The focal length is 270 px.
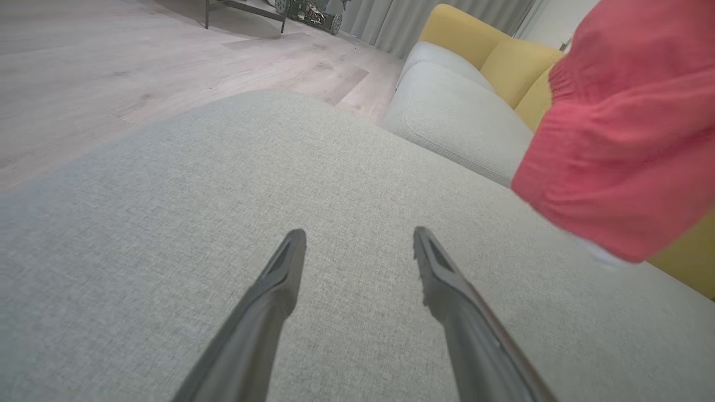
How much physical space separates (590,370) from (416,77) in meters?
1.050

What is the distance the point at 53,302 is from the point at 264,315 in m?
0.150

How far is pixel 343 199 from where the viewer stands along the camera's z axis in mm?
255

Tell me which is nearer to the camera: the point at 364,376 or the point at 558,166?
the point at 558,166

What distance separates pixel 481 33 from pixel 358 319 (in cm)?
288.6

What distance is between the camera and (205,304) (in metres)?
0.155

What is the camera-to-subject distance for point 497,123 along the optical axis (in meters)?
0.803

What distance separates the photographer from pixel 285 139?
0.304 meters

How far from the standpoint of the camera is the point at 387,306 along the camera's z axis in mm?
191

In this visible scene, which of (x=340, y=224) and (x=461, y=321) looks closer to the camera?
(x=461, y=321)

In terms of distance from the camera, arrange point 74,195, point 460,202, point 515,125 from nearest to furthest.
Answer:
point 74,195 < point 460,202 < point 515,125

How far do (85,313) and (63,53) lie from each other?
1327 millimetres

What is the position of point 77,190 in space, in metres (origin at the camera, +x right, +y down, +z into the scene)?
(-0.197, -0.016, 0.183)

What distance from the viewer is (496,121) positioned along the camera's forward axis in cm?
82.2

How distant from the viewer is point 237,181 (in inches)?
9.05

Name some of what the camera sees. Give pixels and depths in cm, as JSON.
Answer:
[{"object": "garment", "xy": [620, 133], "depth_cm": 11.4}]

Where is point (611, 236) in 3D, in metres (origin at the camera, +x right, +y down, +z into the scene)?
(0.126, 0.012, 0.131)

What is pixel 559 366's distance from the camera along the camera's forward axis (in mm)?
203
